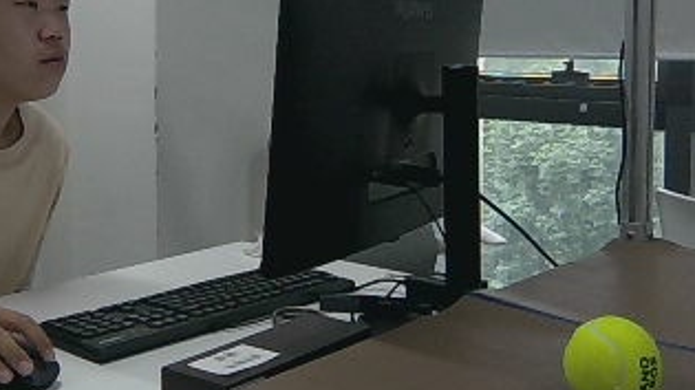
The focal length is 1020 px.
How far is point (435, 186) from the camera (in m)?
1.255
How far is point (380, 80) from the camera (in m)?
1.119
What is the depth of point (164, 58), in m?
2.369
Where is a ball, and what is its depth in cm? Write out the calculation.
Location: (612, 362)
Edge pixels: (570, 386), (654, 343)
Apparent span = sqrt((654 - 570)**2 + (386 - 343)**2) = 94 px
Physical span ~ 6.7 cm
Distance from the camera = focal length * physical span / apparent span = 1020 * 6.7 / 94 = 72.7 cm
